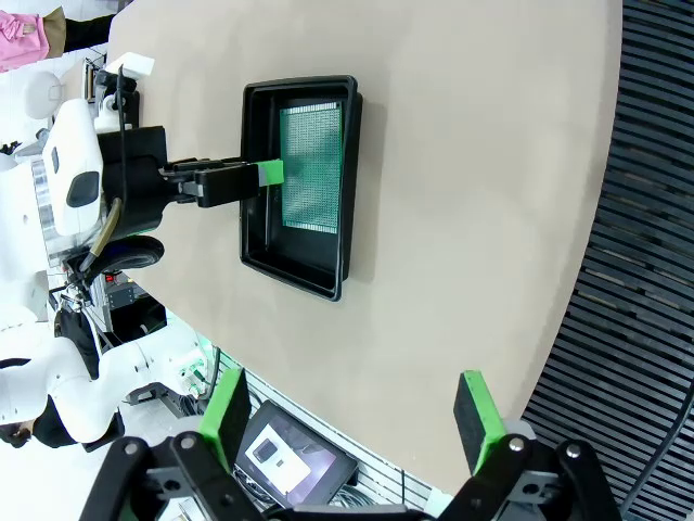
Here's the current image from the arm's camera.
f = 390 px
1. I want to know how far the spot at pixel (183, 24) is from the camera. Report lengths in m.
0.446 meters.
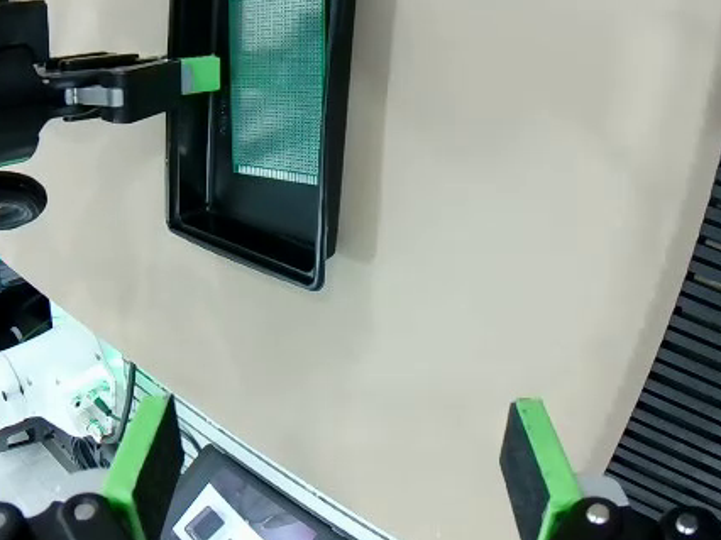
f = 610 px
2. I want to know how far the spot at pixel (298, 495) is from the camera. Report lengths in m.
0.689 meters.
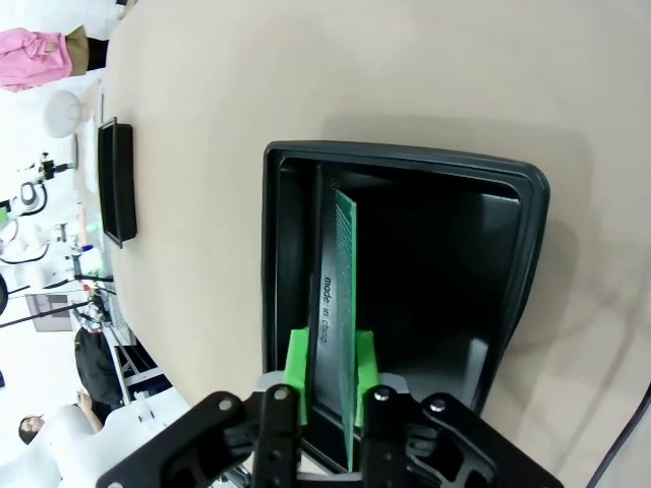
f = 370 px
3. I want to know how far the spot at pixel (444, 421) is from the camera. Report lengths in m.
0.090 meters.
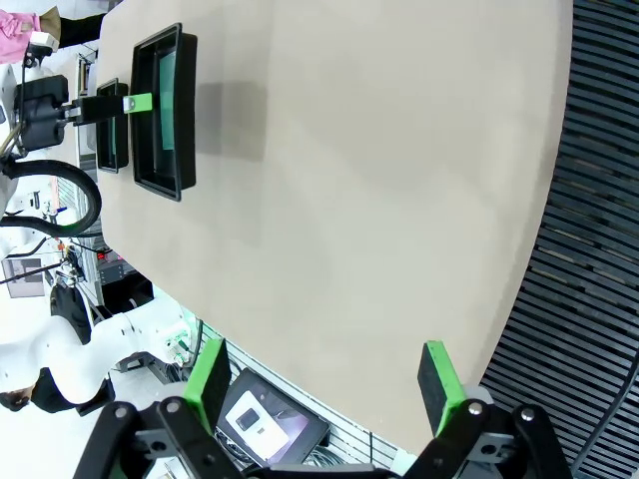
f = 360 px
4. I want to know how far the spot at pixel (370, 378) is from the camera. Report lengths in m.
0.358 meters.
